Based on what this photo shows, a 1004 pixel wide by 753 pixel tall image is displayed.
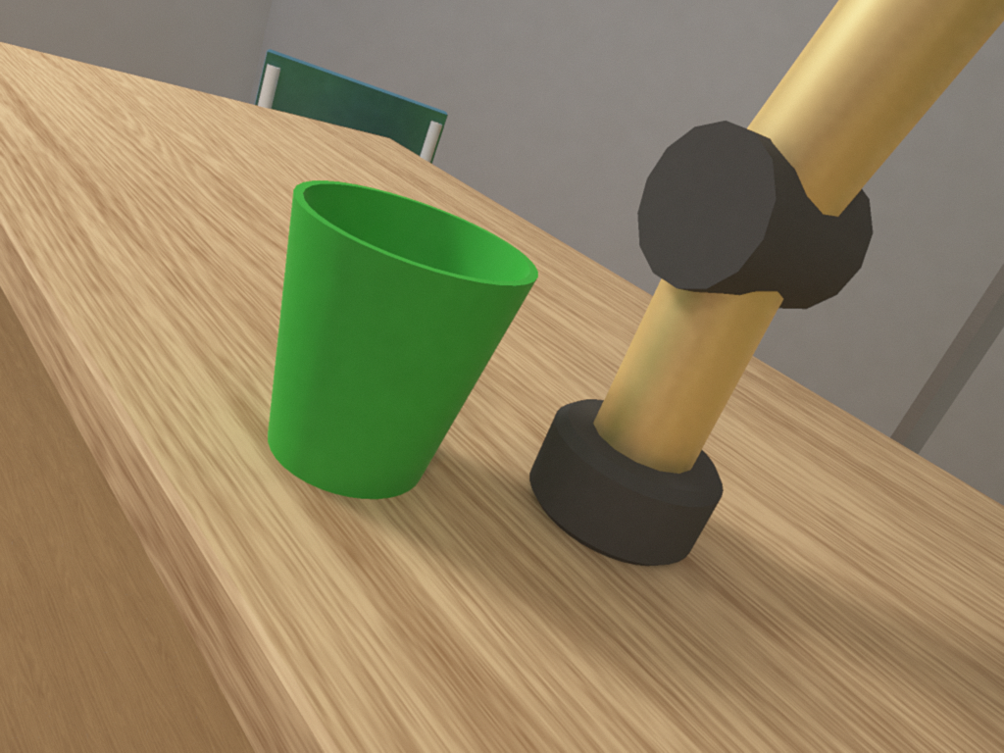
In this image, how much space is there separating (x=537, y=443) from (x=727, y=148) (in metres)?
0.156

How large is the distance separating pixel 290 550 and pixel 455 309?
85 millimetres

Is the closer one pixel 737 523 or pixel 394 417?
pixel 394 417

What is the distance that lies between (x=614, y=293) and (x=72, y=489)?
126.3 cm

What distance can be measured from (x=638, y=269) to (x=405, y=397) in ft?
10.472

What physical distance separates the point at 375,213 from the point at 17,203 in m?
0.213

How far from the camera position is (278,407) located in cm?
25.0

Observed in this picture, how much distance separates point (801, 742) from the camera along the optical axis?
0.742ft

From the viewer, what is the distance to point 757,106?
117.76 inches

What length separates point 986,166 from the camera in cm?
272.6

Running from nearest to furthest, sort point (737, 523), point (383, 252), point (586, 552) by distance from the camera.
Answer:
point (383, 252)
point (586, 552)
point (737, 523)

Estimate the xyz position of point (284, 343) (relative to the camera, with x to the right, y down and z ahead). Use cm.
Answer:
(-6.9, -1.0, 24.1)

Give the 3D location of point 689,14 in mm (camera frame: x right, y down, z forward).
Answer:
(751, -1448, 3019)

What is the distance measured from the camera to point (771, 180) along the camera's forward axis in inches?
8.78

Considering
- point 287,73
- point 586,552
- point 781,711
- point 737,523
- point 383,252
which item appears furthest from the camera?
point 287,73

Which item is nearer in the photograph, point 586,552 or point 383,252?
point 383,252

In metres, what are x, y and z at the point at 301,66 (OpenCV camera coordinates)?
(-0.436, -0.674, 1.642)

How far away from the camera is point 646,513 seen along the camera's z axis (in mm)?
266

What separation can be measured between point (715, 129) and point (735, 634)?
0.171m

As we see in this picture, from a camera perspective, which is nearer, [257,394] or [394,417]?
[394,417]

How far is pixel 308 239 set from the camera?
219 millimetres

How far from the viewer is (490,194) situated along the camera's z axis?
3.536 metres

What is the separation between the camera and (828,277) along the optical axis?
25.5 cm
